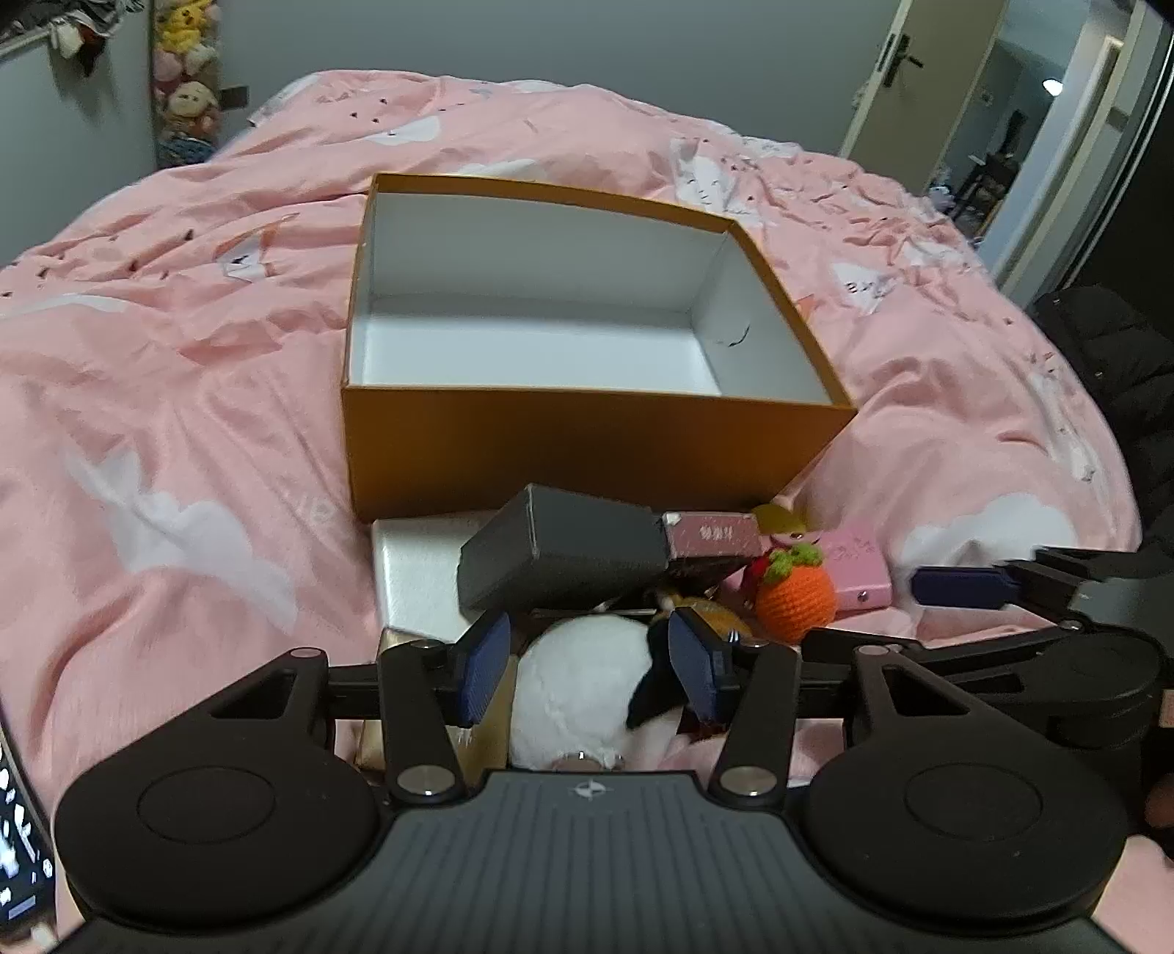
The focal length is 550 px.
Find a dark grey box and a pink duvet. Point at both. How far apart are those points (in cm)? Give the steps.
Dark grey box: at (552, 548), depth ≈ 21.6 cm
Pink duvet: at (181, 538), depth ≈ 20.9 cm
Difference across the image ≈ 18.1 cm
Depth difference = 21.6 - 20.9 = 0.7 cm
Total distance = sqrt(difference across the image^2 + depth difference^2) = sqrt(18.1^2 + 0.7^2) = 18.1 cm
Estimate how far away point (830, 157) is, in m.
1.06
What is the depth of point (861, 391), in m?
0.38
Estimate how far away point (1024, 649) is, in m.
0.12
